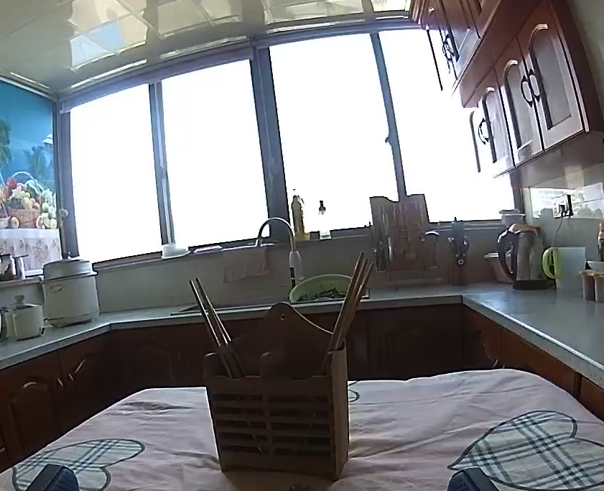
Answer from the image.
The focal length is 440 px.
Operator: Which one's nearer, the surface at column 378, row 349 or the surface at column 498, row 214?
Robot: the surface at column 378, row 349
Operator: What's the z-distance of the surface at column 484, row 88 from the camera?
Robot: 1.72 m
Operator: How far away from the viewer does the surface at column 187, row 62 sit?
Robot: 2.32 m
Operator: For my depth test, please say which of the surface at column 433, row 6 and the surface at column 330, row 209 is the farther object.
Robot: the surface at column 330, row 209
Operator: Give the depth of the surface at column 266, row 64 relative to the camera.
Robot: 2.29 m
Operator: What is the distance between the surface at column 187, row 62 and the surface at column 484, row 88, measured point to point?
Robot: 1.56 m
